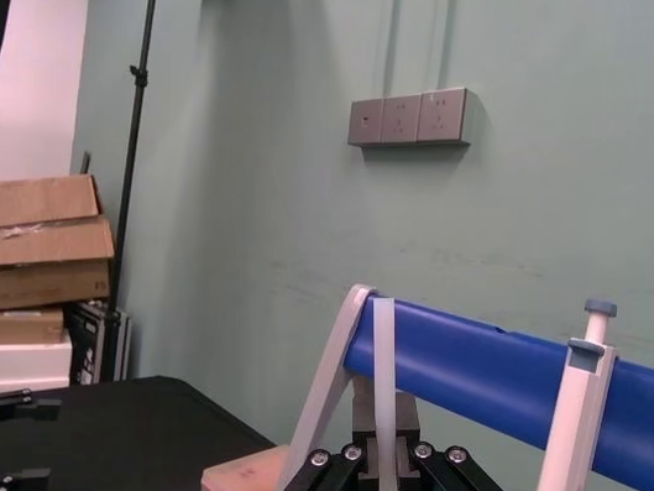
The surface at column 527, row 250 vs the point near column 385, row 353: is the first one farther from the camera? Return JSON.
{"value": true}
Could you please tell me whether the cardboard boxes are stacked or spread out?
The cardboard boxes are stacked on top of one another.
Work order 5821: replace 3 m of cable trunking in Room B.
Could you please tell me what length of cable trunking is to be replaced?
3 m
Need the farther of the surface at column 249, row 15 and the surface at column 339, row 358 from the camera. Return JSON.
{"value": "surface at column 249, row 15"}
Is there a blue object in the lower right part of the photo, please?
Yes, there is.
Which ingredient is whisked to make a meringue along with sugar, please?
Egg whites
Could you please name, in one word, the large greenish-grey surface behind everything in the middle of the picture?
Wall
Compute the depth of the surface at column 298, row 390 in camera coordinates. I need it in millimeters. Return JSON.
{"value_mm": 1090}
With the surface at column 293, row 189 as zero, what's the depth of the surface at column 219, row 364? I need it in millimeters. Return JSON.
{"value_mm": 194}
